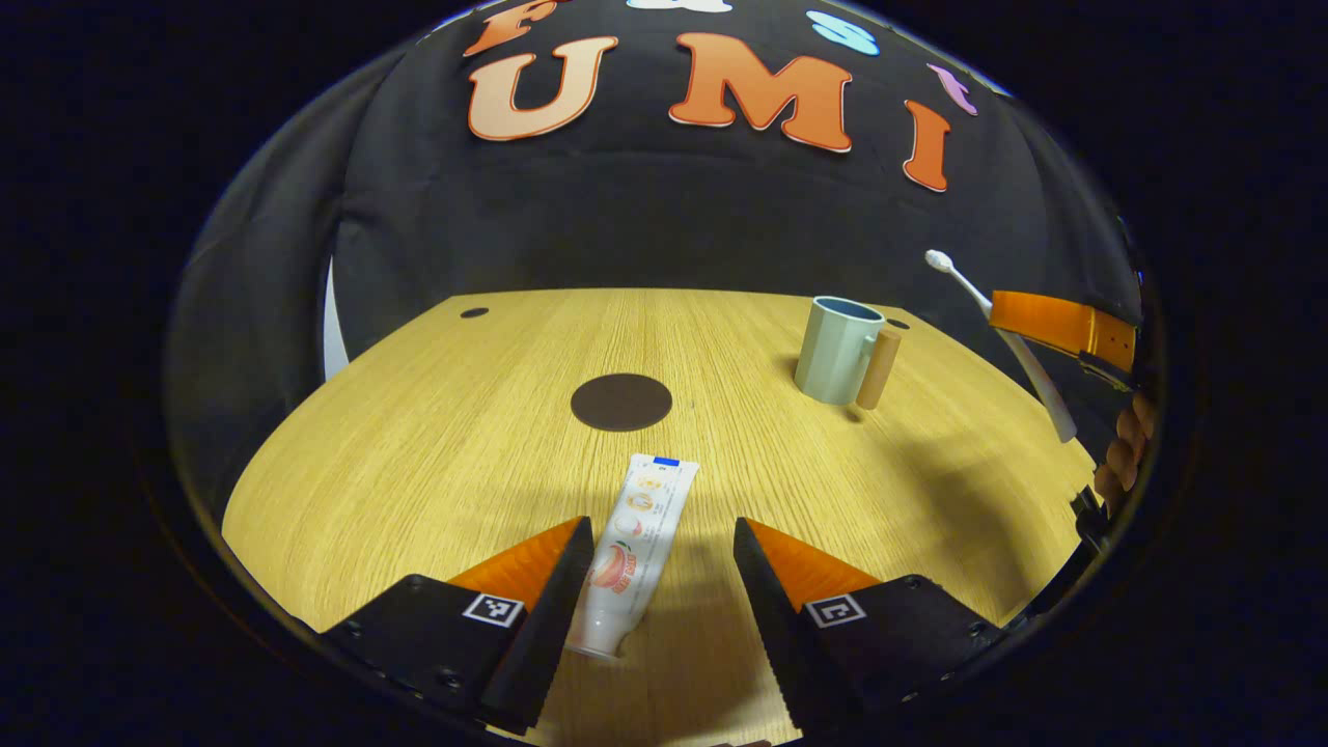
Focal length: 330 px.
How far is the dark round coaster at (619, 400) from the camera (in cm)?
32.0
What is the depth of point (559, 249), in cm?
58.0
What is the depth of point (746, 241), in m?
0.58
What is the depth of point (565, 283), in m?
0.63
